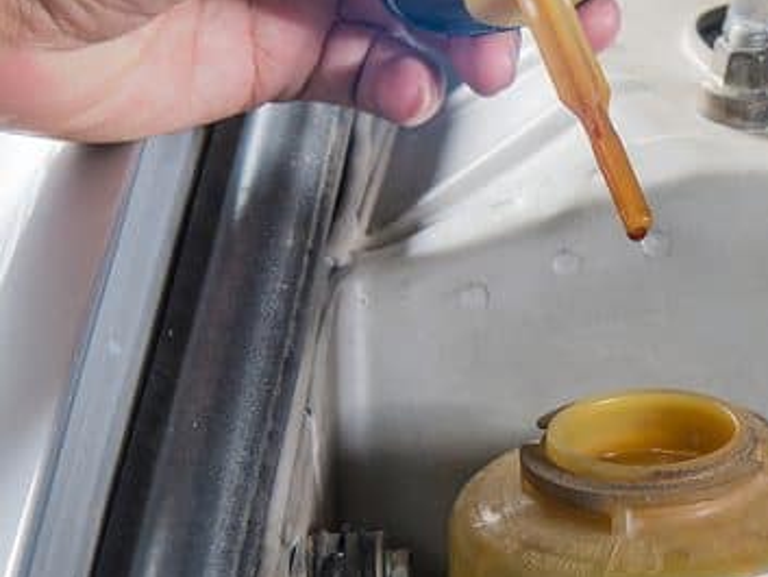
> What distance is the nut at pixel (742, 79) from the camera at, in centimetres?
98.3 centimetres
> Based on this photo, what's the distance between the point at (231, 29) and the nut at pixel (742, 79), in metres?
0.149 metres
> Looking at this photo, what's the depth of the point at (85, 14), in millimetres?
840 millimetres
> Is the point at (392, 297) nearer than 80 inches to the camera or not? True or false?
True
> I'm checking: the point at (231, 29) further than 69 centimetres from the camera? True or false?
True
